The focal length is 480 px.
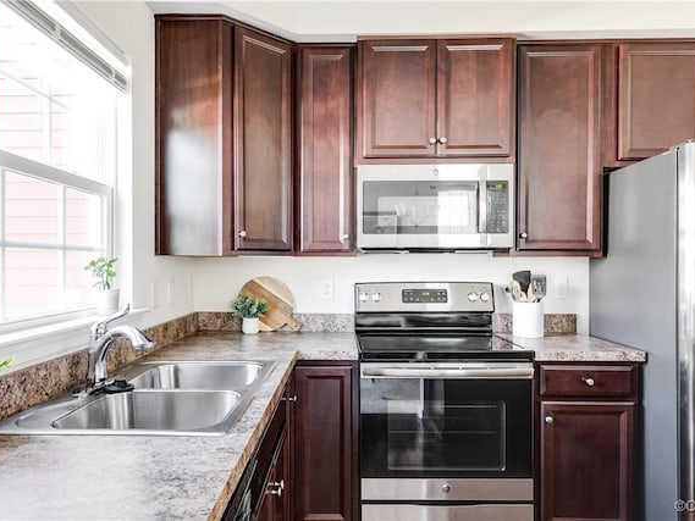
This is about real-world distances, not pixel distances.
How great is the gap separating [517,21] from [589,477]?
206 centimetres

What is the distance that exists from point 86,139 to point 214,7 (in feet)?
2.66

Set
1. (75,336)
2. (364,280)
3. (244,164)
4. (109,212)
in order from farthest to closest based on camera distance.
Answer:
(364,280) → (244,164) → (109,212) → (75,336)

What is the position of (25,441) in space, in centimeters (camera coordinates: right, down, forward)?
(-68, 38, 103)

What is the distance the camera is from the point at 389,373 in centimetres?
200

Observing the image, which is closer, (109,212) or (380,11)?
(109,212)

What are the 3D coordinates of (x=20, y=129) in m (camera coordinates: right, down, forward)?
(-0.93, -0.37, 1.39)

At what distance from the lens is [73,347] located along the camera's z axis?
57.3 inches

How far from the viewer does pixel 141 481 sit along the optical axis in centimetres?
84

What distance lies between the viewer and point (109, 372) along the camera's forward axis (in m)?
1.64

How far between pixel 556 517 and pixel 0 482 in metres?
2.02

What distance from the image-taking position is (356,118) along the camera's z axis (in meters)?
2.31

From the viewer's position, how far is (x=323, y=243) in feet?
7.70

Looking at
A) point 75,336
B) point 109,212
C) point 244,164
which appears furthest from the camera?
point 244,164

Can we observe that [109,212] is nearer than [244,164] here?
Yes

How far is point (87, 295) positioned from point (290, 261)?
1.12 metres

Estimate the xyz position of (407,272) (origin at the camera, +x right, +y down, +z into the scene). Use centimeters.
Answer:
(33, 7, 263)

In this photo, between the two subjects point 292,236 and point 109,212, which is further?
point 292,236

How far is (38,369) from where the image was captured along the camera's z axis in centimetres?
129

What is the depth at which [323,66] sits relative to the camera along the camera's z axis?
233cm

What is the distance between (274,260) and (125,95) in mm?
1090

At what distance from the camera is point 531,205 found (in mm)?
2282

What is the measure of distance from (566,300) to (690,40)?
137 cm
